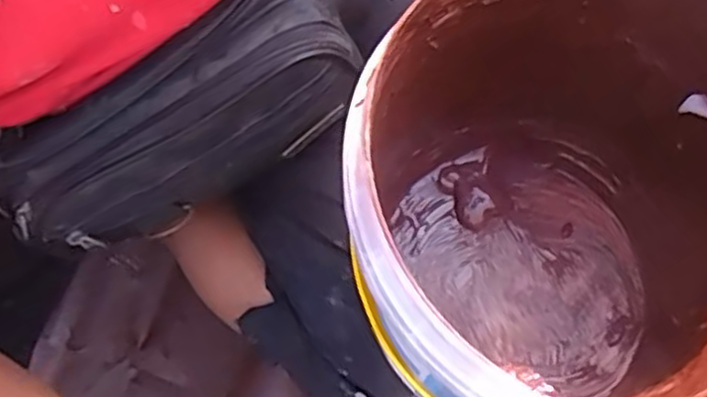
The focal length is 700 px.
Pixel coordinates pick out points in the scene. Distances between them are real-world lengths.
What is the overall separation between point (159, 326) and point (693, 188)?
479 millimetres

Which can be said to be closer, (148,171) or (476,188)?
(148,171)

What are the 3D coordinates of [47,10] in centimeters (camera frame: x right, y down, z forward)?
(-10.8, -6.9, 27.2)

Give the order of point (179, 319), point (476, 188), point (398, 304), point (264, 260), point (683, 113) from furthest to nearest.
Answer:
1. point (179, 319)
2. point (264, 260)
3. point (476, 188)
4. point (683, 113)
5. point (398, 304)

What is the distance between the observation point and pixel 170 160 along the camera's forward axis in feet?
1.221

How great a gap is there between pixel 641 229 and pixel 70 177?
0.319 metres

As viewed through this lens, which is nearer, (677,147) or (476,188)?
(677,147)

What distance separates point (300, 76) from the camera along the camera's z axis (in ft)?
1.210

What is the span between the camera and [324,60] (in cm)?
37.0

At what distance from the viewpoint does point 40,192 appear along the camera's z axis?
378mm

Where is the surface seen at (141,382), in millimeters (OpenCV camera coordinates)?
(-177, 158, 667)

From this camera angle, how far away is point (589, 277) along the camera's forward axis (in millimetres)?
418

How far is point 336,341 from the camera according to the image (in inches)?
17.17

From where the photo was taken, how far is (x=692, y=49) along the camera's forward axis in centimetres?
30.7

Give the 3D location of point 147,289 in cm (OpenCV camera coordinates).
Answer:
(-17.5, 7.8, 66.6)

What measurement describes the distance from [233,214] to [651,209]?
279 mm

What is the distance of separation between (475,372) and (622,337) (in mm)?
223

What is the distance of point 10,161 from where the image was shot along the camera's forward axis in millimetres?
356

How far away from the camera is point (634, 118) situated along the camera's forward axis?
37.6cm

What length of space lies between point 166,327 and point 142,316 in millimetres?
24

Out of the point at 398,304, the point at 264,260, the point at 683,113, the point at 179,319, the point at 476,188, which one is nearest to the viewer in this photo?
the point at 398,304

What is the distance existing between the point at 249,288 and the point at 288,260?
0.053 m
